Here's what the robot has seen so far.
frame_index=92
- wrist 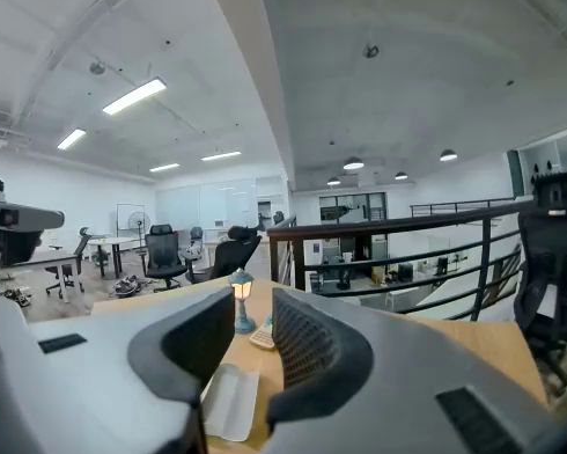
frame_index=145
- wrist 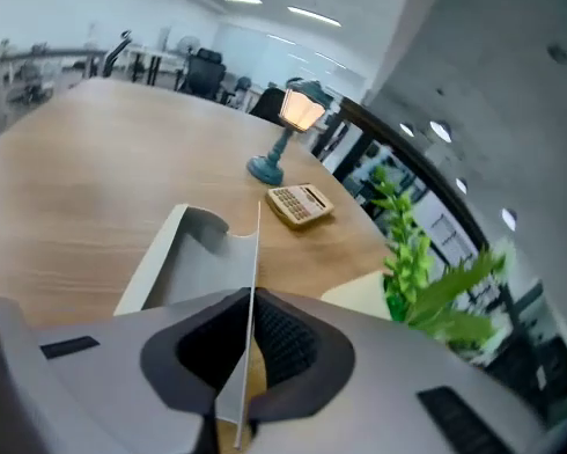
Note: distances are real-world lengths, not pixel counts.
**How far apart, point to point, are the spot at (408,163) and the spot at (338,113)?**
0.35 m.

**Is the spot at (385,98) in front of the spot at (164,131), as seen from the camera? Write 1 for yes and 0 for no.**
0

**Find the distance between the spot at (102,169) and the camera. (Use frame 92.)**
3.64 m.

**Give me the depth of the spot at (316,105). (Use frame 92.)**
3.43 m.

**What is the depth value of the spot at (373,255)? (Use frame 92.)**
8.23 m.

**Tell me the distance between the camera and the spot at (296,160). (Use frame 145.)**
0.48 m.

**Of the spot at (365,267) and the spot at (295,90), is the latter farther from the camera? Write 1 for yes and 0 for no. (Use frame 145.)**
0

